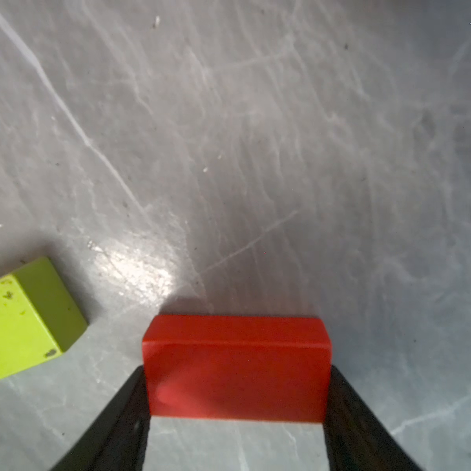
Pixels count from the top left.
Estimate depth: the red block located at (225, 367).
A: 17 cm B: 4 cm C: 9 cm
C
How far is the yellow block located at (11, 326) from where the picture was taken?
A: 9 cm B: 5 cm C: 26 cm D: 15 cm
A
